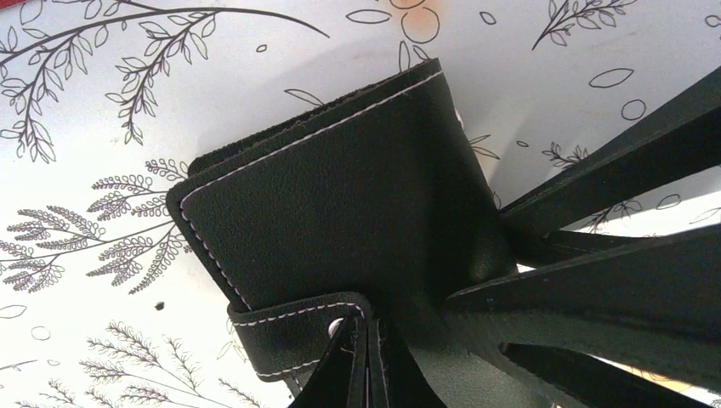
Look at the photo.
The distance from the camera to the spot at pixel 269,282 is 9.5 centimetres.
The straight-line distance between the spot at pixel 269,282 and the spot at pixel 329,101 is 5.0 centimetres.
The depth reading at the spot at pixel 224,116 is 10.1 centimetres.
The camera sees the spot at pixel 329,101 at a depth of 10.0 centimetres.
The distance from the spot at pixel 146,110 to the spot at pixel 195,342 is 7.5 centimetres.
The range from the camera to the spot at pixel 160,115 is 10.1 centimetres.
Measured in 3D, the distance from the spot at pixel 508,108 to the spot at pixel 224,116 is 7.8 centimetres.
